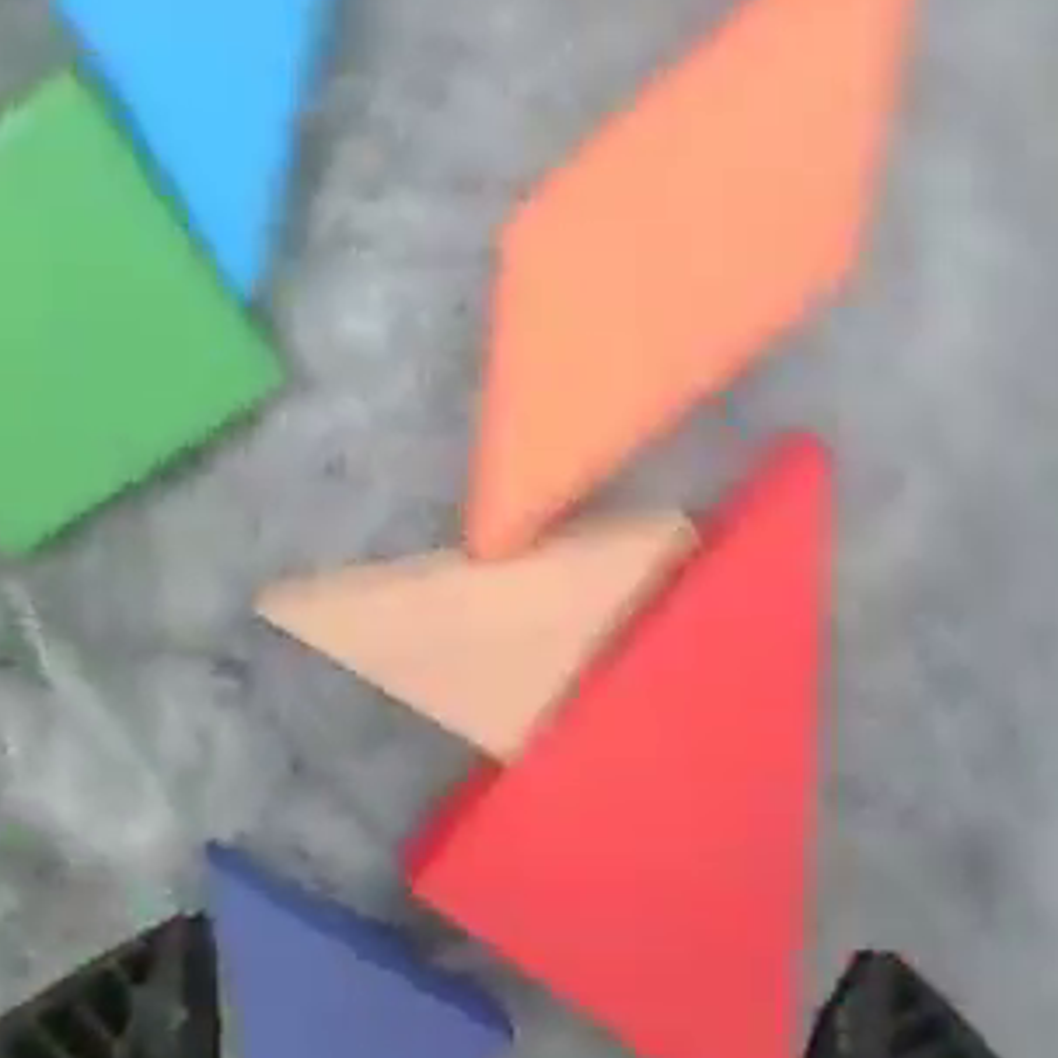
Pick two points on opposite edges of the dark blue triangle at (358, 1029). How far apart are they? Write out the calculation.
Physical size: about 3.3 cm
Opposite edges: (242, 1051), (493, 1005)
Size in the image = sqrt((493 - 242)^2 + (1051 - 1005)^2) = 255 px
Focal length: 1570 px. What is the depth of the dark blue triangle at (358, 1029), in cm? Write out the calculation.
Distance from the camera = focal length * physical size / size in the image = 1570 * 3.3 / 255 = 20.3 cm
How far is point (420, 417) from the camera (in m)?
0.177
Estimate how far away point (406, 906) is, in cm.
20.5
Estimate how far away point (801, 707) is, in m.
0.185
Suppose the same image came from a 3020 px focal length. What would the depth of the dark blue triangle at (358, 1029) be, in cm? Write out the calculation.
Distance from the camera = focal length * physical size / size in the image = 3020 * 3.3 / 255 = 39.1 cm
